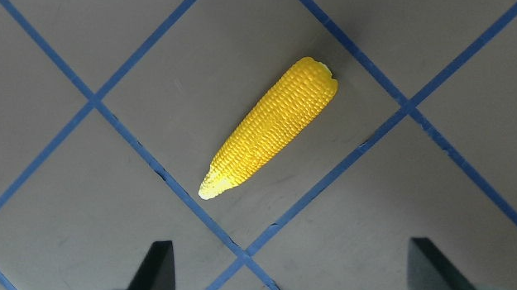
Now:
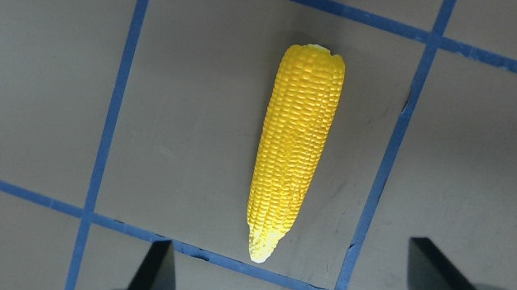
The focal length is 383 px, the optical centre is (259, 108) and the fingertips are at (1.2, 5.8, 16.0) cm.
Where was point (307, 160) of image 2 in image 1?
[276, 140]
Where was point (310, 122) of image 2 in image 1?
[292, 115]
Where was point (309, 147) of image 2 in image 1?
[283, 132]
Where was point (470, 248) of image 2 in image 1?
[358, 270]
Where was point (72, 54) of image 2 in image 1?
out of view
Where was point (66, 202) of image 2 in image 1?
[85, 82]
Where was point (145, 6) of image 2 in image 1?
out of view
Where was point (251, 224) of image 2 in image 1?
[212, 167]
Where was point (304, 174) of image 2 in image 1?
[269, 150]
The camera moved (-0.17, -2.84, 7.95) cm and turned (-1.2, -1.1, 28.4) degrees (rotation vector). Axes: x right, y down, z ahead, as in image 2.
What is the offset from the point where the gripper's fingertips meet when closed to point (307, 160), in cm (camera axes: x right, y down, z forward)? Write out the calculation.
Same point in image 1: (276, 140)
Lens distortion: small
With the camera's turn undone = (276, 140) rotated by (1.2, 1.1, -28.4) degrees = (294, 119)
Parallax in y = 119 - 160 = -41 px
Pixels from centre = 119 - 108 = 11 px
Depth = (focal length * move down - pixels from centre * move ahead) / parallax = (383 * (-2.84) - 11 * 7.95) / (-41) = (-1087.72 - 87.45) / (-41) = -1175.17 / (-41) = 28.7 cm
Right of the camera = (x - centre x) * depth / focal length = (307 - 259) * 28.7 / 383 = 3.6 cm
Down from the camera = (y - centre y) * depth / focal length = (160 - 108) * 28.7 / 383 = 3.9 cm
From the fingertips = (right, down, depth) - fingertips = (3.6, 3.9, 28.7) - (1.2, 5.8, 16.0) = (2.4, -1.9, 12.7) cm
Between the fingers? no
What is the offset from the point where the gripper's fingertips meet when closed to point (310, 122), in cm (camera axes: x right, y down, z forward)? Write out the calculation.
Same point in image 1: (292, 115)
Lens distortion: small
With the camera's turn undone = (292, 115) rotated by (1.2, 1.1, -28.4) degrees = (297, 89)
Parallax in y = 89 - 122 = -33 px
Pixels from centre = 89 - 108 = -19 px
Depth = (focal length * move down - pixels from centre * move ahead) / parallax = (383 * (-2.84) - (-19) * 7.95) / (-33) = (-1087.72 - (-151.05)) / (-33) = -936.67 / (-33) = 28.4 cm
Right of the camera = (x - centre x) * depth / focal length = (310 - 259) * 28.4 / 383 = 3.8 cm
Down from the camera = (y - centre y) * depth / focal length = (122 - 108) * 28.4 / 383 = 1.0 cm
From the fingertips = (right, down, depth) - fingertips = (3.8, 1.0, 28.4) - (1.2, 5.8, 16.0) = (2.6, -4.8, 12.4) cm
Between the fingers? no
